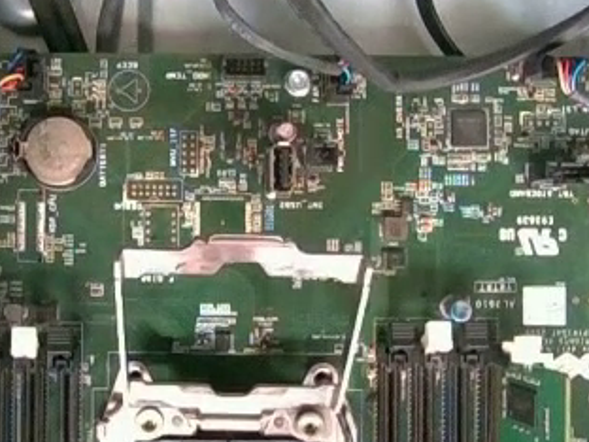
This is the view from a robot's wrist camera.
Operator: Judging from the image, how far is the surface at (431, 131) from the surface at (348, 359) in m?
Robot: 0.072 metres.
Operator: What's the 3D distance the surface at (503, 429) to the surface at (552, 342) in m?
Robot: 0.031 metres.
Operator: Less than 0.1 metres from the camera: is that where the surface at (503, 429) is?
Robot: Nope.
Operator: What distance is the surface at (348, 359) from the camera at in m?
Robot: 0.223 metres.
Operator: What is the depth value of the surface at (431, 131) in m?
Robot: 0.232 metres.
Operator: distance camera the surface at (214, 340)
In m, please.
Robot: 0.221 metres.
Operator: What is the distance between the surface at (538, 403) and the surface at (214, 340), measured point to point in m?
Robot: 0.090 metres.
